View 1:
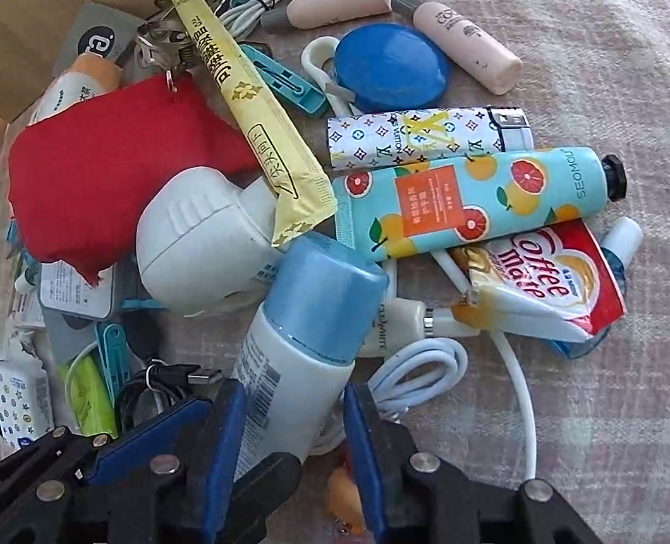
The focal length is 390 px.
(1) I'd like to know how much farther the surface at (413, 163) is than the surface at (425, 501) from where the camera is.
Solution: 72 millimeters
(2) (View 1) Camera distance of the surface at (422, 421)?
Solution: 142 millimeters
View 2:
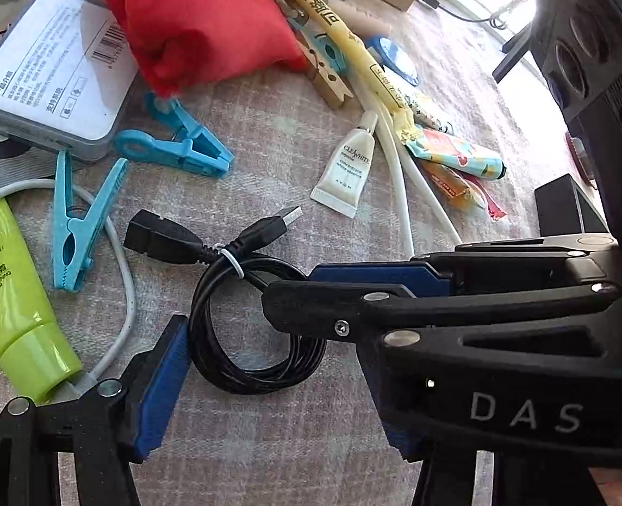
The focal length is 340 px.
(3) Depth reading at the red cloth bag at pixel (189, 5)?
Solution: 76 millimeters
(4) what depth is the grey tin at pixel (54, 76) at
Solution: 87 millimeters
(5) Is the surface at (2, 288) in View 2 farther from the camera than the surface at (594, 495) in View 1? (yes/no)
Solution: No
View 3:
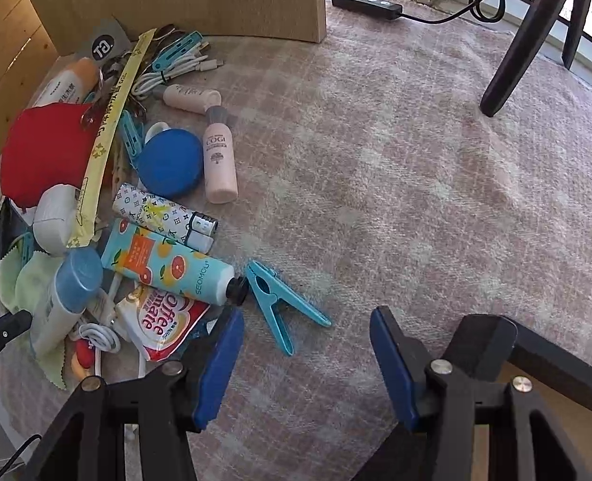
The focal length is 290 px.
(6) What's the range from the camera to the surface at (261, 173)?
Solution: 186 millimeters
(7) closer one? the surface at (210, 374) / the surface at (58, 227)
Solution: The surface at (210, 374)
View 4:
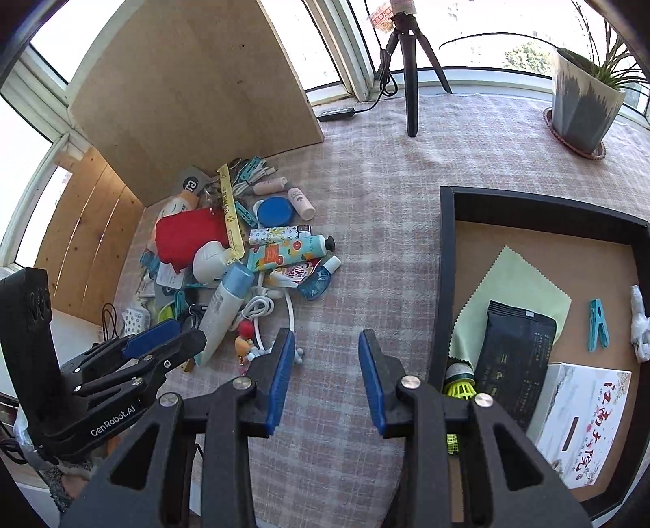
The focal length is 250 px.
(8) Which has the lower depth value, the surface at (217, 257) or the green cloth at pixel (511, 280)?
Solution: The green cloth at pixel (511, 280)
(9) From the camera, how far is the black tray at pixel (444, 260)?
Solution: 193 millimeters
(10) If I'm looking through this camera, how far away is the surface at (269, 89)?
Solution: 299 millimeters
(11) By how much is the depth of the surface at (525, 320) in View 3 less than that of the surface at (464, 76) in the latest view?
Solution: 177 millimeters
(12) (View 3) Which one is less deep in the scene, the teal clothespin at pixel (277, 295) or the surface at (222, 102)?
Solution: The teal clothespin at pixel (277, 295)
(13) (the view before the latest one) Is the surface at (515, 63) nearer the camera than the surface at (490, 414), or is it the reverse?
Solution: The surface at (490, 414)
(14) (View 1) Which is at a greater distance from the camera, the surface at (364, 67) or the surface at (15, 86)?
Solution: The surface at (15, 86)
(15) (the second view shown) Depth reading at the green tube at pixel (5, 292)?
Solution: 77 millimeters
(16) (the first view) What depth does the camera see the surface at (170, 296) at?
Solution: 140 millimeters
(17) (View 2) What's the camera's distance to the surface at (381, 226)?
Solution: 180 millimeters
